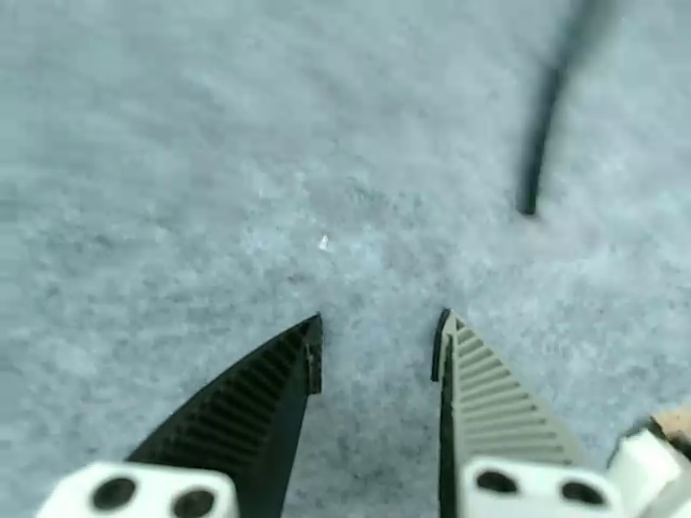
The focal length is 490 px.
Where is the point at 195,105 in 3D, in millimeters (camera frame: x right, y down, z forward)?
(-24, -25, 83)

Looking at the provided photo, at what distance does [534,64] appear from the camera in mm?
90

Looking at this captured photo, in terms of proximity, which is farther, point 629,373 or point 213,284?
point 629,373

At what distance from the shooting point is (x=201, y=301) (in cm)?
10.5

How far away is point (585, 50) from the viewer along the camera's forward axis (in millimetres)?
91

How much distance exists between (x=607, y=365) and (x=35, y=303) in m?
0.142

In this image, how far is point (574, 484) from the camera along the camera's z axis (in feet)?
0.245

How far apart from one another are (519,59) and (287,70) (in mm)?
42

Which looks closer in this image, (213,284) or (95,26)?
(95,26)

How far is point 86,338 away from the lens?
0.336 ft

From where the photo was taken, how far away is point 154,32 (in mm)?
75

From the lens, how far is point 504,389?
0.322ft

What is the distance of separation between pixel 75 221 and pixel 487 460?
8.2 cm

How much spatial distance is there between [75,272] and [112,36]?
0.149 feet

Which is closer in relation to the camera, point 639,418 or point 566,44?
point 566,44

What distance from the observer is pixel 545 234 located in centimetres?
11.7

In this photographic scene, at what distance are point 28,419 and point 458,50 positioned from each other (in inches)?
4.46

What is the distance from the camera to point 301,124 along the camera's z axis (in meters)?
0.090

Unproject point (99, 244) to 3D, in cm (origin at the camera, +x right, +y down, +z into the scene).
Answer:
(-4.5, -0.2, 9.3)

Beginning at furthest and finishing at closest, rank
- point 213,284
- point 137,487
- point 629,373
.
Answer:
1. point 629,373
2. point 213,284
3. point 137,487

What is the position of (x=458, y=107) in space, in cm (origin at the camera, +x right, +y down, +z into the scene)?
(2.3, -2.8, 9.3)

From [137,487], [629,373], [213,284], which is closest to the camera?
[137,487]

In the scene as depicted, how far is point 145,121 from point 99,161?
1.1 centimetres
